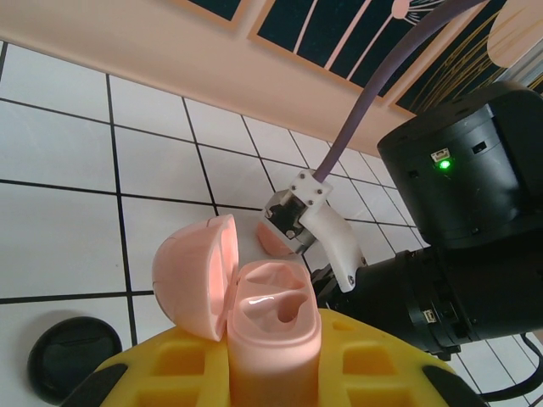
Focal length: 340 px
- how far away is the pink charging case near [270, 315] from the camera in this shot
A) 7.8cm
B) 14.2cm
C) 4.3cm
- A)
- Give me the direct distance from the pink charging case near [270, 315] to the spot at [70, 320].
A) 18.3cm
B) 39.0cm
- A)
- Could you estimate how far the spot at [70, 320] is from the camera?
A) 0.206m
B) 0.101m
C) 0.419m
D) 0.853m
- A)
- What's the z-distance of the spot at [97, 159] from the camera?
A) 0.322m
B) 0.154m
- A)
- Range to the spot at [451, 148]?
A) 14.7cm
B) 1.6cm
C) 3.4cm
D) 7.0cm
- A)
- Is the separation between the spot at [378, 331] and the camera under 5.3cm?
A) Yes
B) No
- B)
